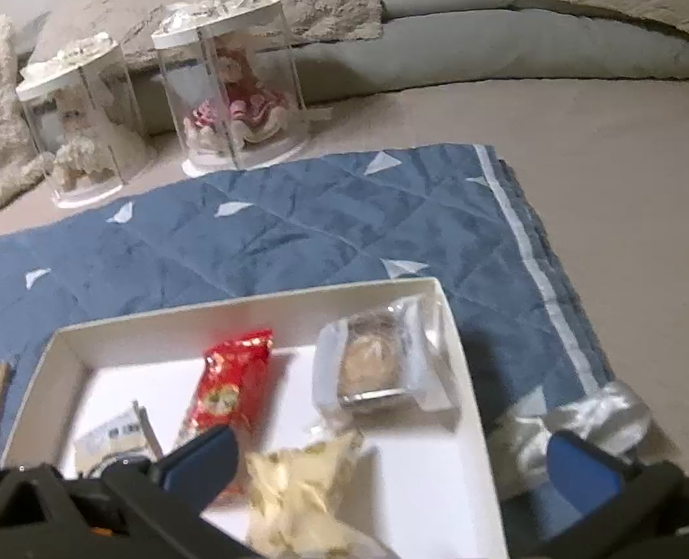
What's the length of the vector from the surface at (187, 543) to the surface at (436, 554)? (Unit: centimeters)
The segment joining the surface at (187, 543) and the surface at (436, 554) has a length of 21.3 centimetres.
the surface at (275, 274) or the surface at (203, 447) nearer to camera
Of the surface at (275, 274) and the surface at (203, 447), nearest the camera position is the surface at (203, 447).
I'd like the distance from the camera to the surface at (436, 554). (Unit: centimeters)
From the lens, the surface at (436, 554) is about 22.8 centimetres away.
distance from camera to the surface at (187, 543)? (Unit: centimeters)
From where the picture was taken, the surface at (187, 543) is about 6.1 centimetres away.
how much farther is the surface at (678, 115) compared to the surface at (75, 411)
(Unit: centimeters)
Compared with the surface at (75, 411), the surface at (678, 115) is farther from the lens by 27.8 centimetres.
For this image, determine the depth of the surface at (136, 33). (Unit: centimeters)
The distance from the camera to the surface at (136, 33) comes out to 71.7 centimetres.
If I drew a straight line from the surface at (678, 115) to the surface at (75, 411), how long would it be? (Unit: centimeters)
The real-world distance between the surface at (678, 115) and the surface at (75, 411) is approximately 91.6 centimetres.
